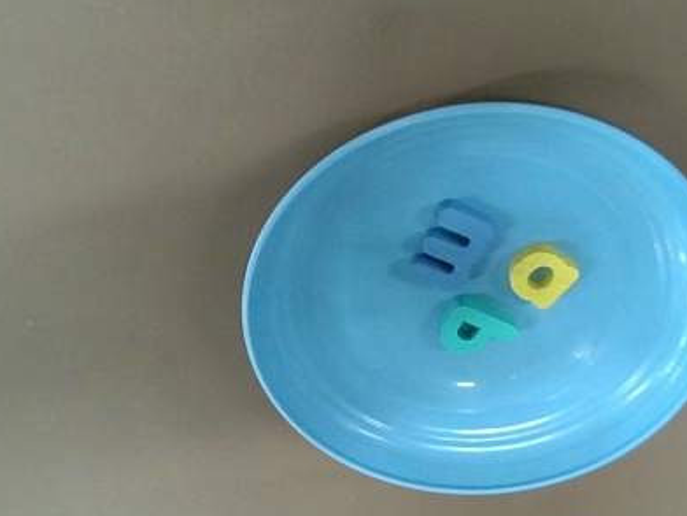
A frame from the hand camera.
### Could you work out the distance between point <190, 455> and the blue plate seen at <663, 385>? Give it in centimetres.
23.7 cm

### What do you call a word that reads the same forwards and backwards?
It is called a palindrome.

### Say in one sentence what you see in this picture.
Three colourful toy letters are sitting on a blue plate on a brownish surface.

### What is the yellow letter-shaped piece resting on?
A blue plate

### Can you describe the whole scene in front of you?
A shiny light blue plate rests on a plain brownish surface, with its right side cut off by the edge of the view. Three small letter-shaped pieces, one blue, one yellow and one green, lie close together on it. The rest of the surface in view is bare.

